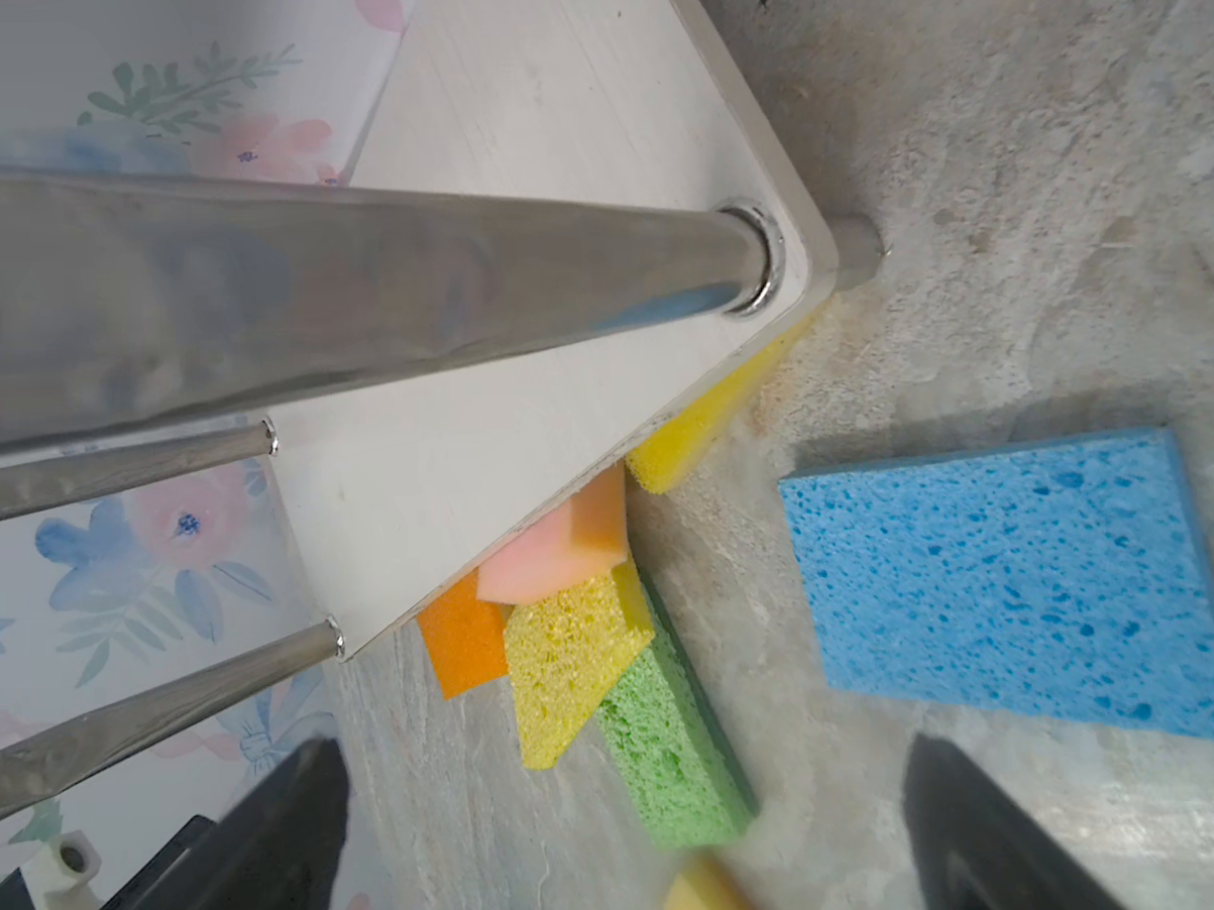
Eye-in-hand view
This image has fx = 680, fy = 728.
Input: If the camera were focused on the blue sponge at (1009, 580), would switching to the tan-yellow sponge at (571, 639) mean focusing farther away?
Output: Yes.
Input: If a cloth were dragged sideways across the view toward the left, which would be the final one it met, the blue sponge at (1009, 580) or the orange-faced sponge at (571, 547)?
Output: The orange-faced sponge.
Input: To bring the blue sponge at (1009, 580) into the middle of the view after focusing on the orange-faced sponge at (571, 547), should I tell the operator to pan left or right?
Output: Right.
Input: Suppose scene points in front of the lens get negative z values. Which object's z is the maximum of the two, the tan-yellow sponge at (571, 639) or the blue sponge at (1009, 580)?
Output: The blue sponge.
